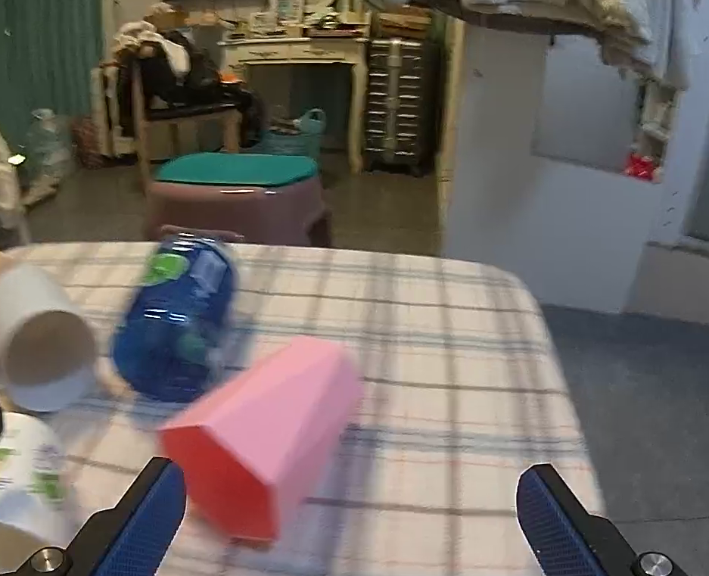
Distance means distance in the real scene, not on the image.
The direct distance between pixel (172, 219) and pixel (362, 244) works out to 0.96 m.
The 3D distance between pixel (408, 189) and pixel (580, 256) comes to 1.12 m.
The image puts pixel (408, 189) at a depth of 2.23 m.
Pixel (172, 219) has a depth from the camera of 0.79 m.
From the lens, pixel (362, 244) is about 1.68 m away.
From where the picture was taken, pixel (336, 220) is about 1.85 m away.
